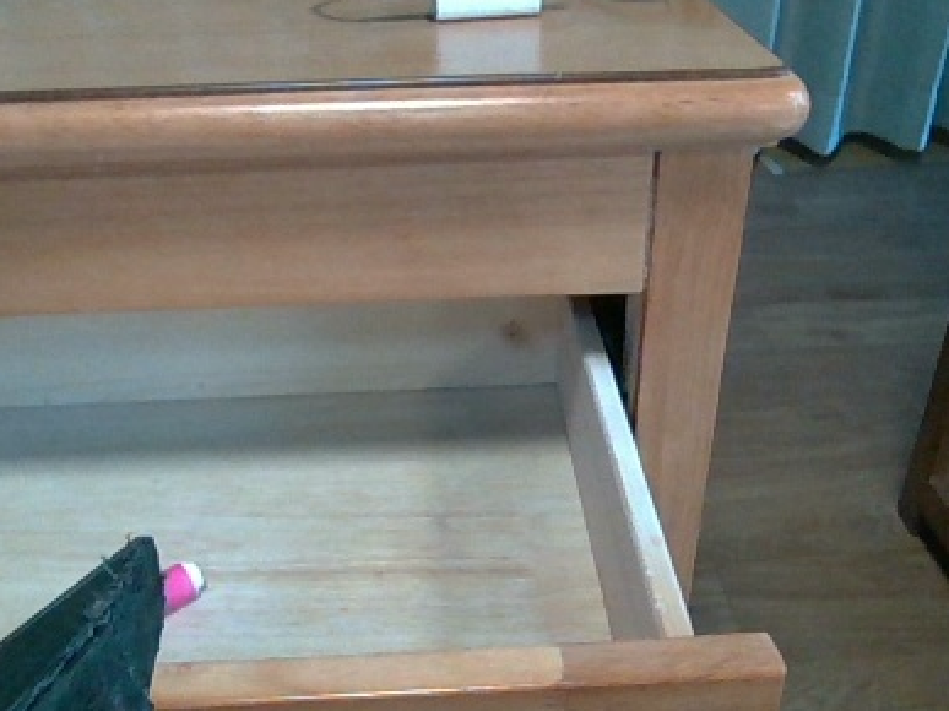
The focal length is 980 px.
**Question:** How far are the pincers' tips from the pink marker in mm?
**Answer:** Roughly 341 mm.

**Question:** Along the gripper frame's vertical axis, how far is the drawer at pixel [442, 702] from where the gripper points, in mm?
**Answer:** Down: 126 mm.

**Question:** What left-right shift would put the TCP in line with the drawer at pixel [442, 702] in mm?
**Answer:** Left: 15 mm.

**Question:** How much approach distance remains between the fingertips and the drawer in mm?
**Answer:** Roughly 87 mm.

